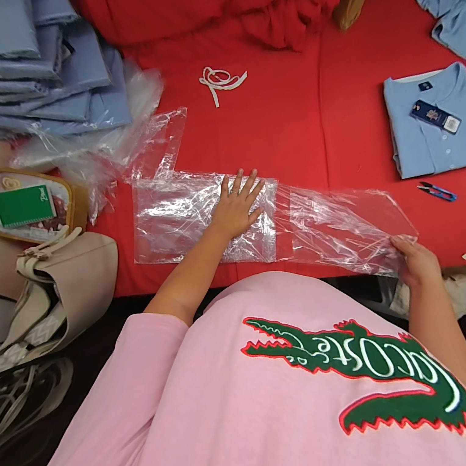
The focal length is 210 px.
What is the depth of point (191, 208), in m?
0.55
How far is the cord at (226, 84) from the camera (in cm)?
56.6
